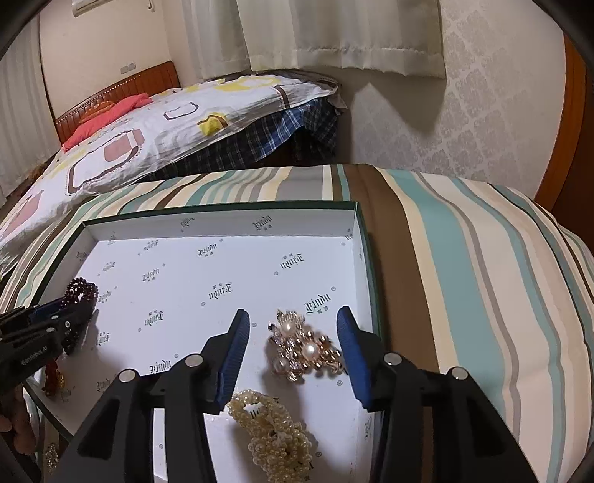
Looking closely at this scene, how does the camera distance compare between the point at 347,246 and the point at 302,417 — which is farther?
the point at 347,246

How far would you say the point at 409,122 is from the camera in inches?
23.49

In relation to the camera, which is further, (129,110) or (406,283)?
(129,110)

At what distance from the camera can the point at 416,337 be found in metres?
0.126

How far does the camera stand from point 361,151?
82.6cm

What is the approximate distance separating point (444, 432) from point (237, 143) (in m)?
0.721

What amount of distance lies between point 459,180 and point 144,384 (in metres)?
0.418

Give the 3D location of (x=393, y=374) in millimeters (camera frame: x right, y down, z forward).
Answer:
(33, 45, 66)

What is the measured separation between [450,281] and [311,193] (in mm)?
154

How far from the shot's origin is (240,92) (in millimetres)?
649

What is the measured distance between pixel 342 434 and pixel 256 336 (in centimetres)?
8.1

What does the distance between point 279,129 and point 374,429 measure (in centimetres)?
72.8

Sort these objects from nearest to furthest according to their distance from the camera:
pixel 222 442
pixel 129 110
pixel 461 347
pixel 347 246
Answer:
pixel 222 442 → pixel 461 347 → pixel 347 246 → pixel 129 110

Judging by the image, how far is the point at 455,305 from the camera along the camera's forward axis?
0.453 feet

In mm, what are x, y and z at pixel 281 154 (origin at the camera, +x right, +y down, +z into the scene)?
(-49, -286, 732)

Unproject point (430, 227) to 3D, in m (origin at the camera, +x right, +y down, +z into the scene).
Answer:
(0.120, -0.014, 0.187)

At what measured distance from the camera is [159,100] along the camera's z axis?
128.9 centimetres

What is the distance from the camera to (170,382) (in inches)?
2.30

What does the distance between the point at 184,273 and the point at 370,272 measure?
0.478 ft

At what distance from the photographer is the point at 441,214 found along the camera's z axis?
0.652 ft

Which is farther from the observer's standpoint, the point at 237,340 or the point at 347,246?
the point at 347,246

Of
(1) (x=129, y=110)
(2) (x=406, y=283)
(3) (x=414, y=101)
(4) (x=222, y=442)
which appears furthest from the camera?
(1) (x=129, y=110)

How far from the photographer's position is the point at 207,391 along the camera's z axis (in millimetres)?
60
